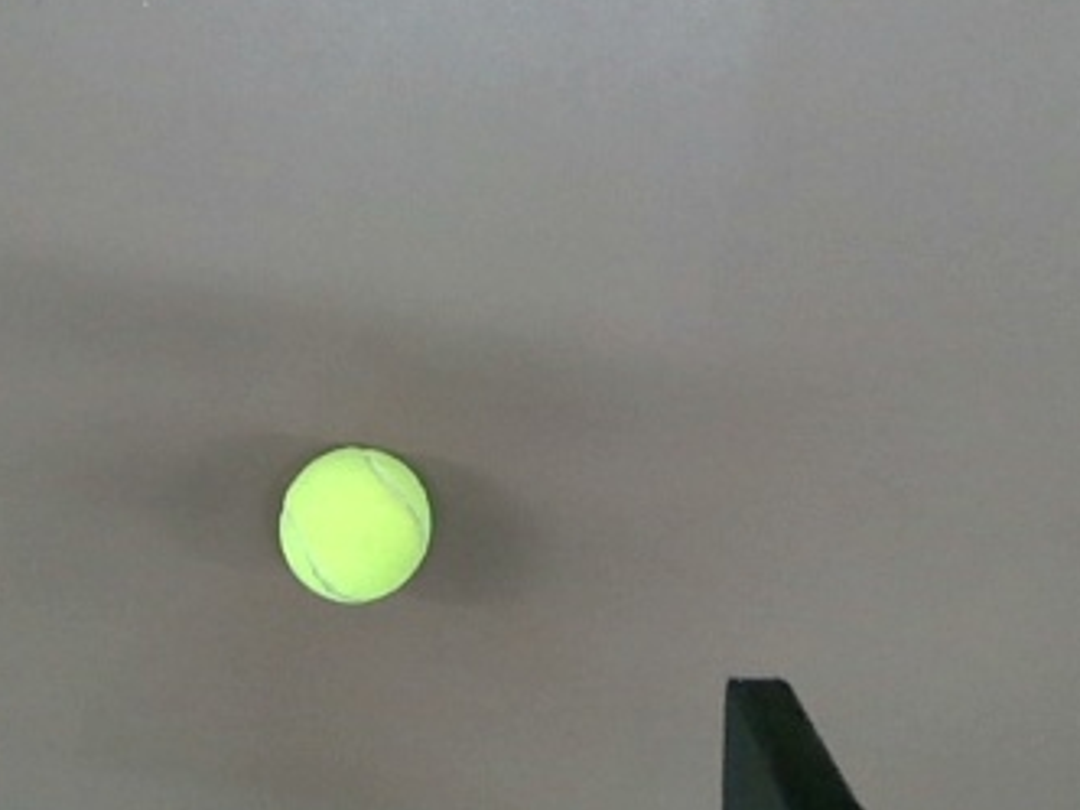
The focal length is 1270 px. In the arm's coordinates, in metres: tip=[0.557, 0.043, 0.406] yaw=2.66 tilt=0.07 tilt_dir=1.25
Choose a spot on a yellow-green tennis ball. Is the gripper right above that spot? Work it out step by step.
Yellow-green tennis ball: at (356, 515)
Spot straight below the gripper: (402, 231)
Error right in the image ~ -0.021 m
Error up in the image ~ -0.114 m
Image right, in the arm's axes = (cos(yaw), sin(yaw)) = (cos(2.66), sin(2.66)) = (-0.886, 0.463)
Image up, in the arm's axes = (-sin(yaw), cos(yaw)) = (-0.463, -0.886)
Move = error right * image right + error up * image up = -0.021 * (-0.886, 0.463) + (-0.114) * (-0.463, -0.886) = (0.071, 0.091) m
Target = tip + move = (0.557, 0.043) + (0.071, 0.091) = (0.628, 0.134) m
Length of the move = sqrt(0.071**2 + 0.091**2) = 0.115 m
Lined up (within 0.02 m)? 0.115 >= 0.02, so no
